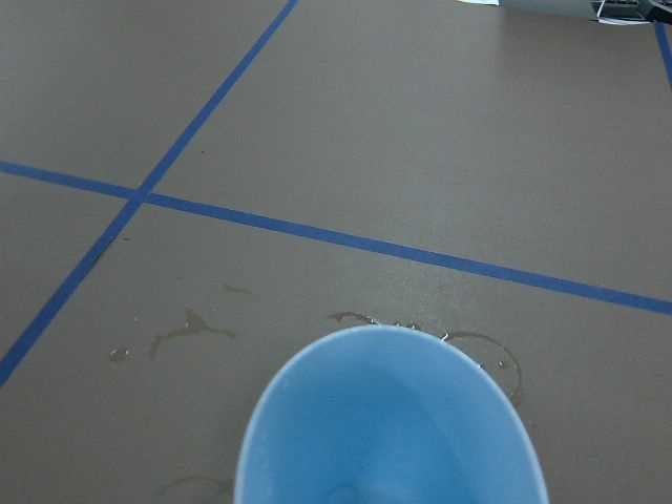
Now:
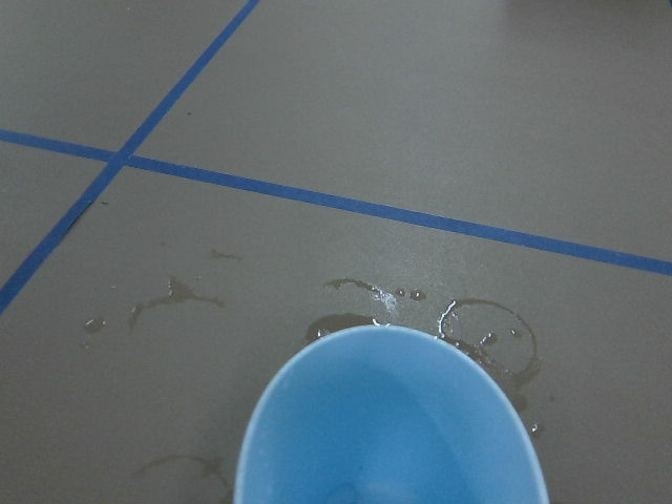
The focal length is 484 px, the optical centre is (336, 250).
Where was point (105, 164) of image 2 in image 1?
[125, 201]
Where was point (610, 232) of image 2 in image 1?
[593, 268]
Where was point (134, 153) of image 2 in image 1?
[153, 191]
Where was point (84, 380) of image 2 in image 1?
[110, 406]
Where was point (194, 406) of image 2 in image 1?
[209, 432]
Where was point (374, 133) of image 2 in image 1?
[374, 171]
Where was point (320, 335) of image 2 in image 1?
hidden
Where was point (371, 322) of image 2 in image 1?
hidden
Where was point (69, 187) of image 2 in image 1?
[93, 223]
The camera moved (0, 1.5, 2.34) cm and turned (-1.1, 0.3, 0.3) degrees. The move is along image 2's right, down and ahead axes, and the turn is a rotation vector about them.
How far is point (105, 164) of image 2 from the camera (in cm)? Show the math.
Same point in image 1: (125, 201)
Lens distortion: small
With the camera's turn undone = (125, 201) rotated by (1.1, -0.3, -0.3) degrees = (121, 193)
Disparity in y = 193 − 164 = 29 px
Pixels from centre = 193 − 250 = -57 px
Depth = (focal length × move down − pixels from centre × move ahead) / disparity = (484 × 1.5 − (-57) × 2.34) / 29 = (726 − (-133.38)) / 29 = 859.38 / 29 = 29.6 cm
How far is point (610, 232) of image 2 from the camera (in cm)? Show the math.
Same point in image 1: (593, 268)
Lens distortion: small
With the camera's turn undone = (593, 268) rotated by (1.1, -0.3, -0.3) degrees = (590, 257)
Disparity in y = 257 − 232 = 25 px
Pixels from centre = 257 − 250 = 7 px
Depth = (focal length × move down − pixels from centre × move ahead) / disparity = (484 × 1.5 − 7 × 2.34) / 25 = (726 − 16.38) / 25 = 709.62 / 25 = 28.4 cm
